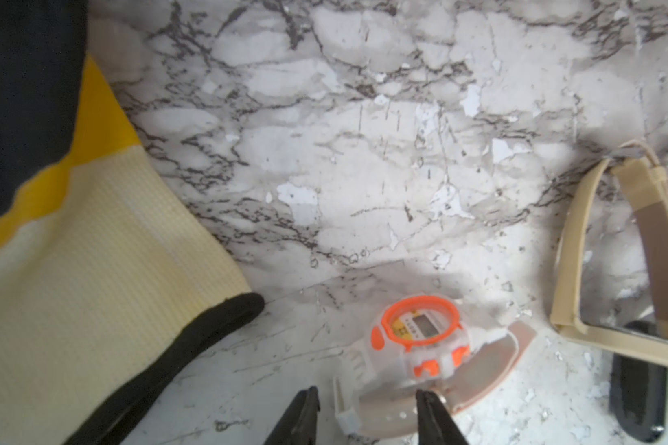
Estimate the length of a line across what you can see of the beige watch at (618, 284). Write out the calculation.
True size ≈ 6.9 cm
Edge pixels: (590, 170), (636, 358)
Apparent size = √((636 − 590)² + (358 − 170)²) = 194 px
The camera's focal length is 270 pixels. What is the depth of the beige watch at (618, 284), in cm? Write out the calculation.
Depth = focal length × true size ÷ apparent size = 270 × 6.9 ÷ 194 = 9.6 cm
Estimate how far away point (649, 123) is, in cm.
12.9
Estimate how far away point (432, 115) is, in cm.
11.2
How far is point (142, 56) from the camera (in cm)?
9.5
